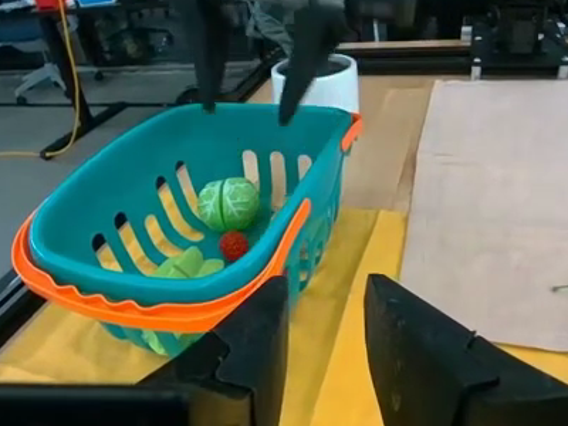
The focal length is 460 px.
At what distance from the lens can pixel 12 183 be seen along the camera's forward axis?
241.7cm

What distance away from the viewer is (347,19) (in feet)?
0.912

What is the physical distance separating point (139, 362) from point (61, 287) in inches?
3.39

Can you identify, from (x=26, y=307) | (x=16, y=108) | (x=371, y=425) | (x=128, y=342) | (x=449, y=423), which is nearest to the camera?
(x=449, y=423)

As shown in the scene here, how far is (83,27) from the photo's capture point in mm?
3590

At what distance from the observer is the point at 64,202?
288 millimetres

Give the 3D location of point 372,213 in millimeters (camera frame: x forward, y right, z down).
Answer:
(394, 76, 1)

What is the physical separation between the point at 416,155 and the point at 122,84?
3.481 meters

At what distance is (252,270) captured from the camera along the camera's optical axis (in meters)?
0.213

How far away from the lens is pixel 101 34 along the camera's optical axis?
142.66 inches

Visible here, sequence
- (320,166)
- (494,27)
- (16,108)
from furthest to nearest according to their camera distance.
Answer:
(16,108)
(494,27)
(320,166)

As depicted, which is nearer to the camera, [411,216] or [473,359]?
[473,359]

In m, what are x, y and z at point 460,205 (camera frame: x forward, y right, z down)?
(0.387, 0.149, -0.007)

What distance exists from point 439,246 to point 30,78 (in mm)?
3899

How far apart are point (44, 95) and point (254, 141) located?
374.4cm

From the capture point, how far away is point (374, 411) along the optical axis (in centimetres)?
24.3

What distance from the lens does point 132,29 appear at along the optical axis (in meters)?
3.596

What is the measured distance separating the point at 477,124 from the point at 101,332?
0.430 m

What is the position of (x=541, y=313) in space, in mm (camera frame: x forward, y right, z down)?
(283, 160, 62)

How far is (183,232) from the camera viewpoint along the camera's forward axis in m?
0.393

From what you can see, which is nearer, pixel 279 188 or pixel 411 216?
pixel 411 216

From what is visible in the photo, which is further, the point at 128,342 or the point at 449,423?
the point at 128,342

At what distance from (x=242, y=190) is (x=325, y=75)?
21.5 cm
